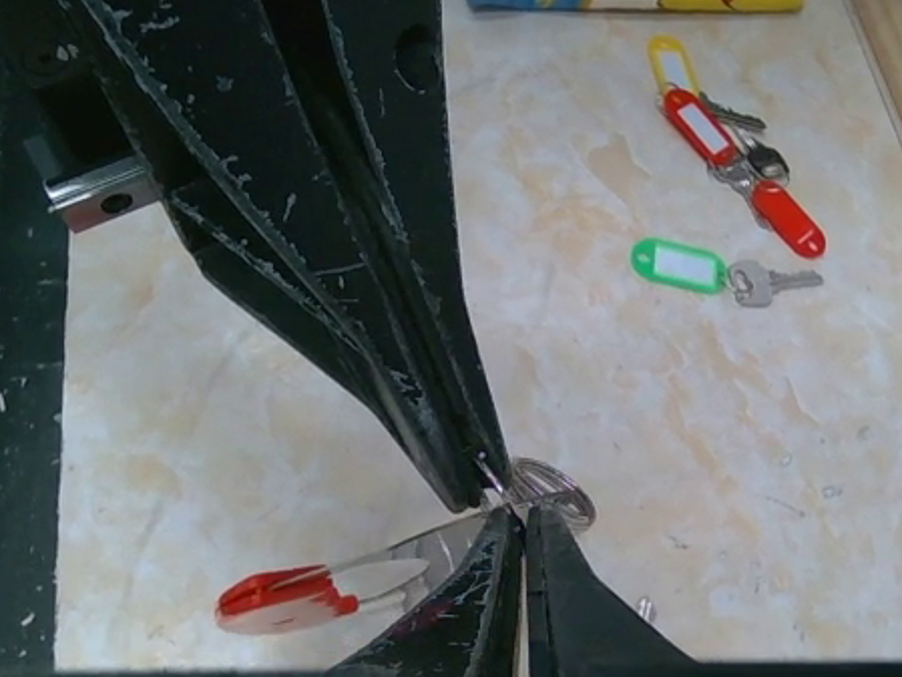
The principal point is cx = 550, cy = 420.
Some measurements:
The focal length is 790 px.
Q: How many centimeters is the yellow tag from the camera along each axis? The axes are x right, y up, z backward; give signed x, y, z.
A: [6.7, 19.1, -42.3]
